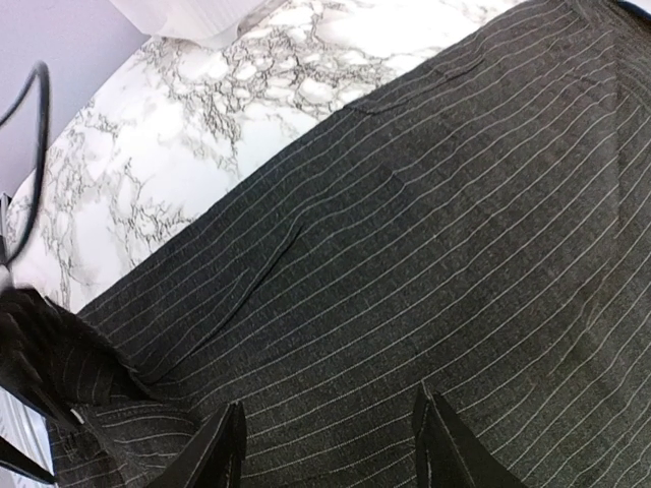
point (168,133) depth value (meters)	0.312
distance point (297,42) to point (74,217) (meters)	0.297
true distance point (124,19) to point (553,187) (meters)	0.631
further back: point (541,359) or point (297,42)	point (297,42)
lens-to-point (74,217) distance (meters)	0.317
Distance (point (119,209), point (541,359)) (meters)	0.340
